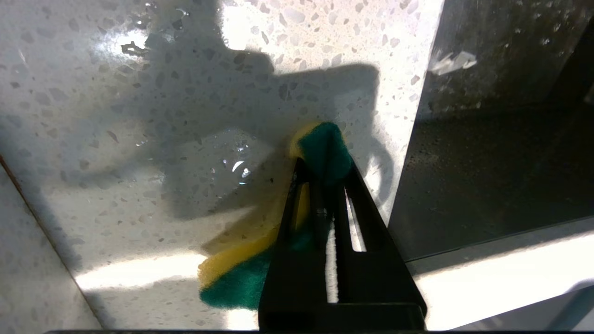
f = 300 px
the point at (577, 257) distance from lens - 27.3cm
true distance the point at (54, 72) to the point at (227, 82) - 5.7cm
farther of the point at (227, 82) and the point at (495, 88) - the point at (495, 88)
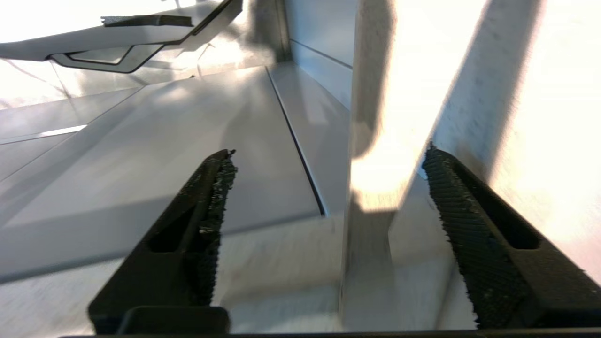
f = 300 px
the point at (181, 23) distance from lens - 58.0cm
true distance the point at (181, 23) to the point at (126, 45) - 14.6cm
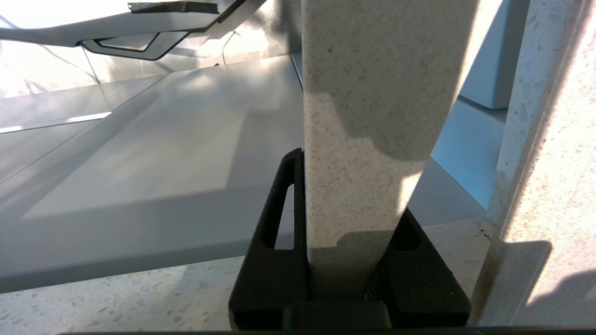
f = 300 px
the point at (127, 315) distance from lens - 11.4cm
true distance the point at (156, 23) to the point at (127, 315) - 61.1cm
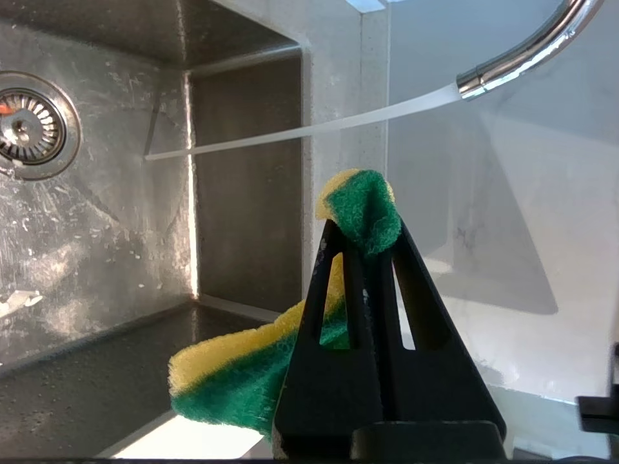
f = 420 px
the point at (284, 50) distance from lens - 58.3cm
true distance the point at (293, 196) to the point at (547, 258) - 38.8cm
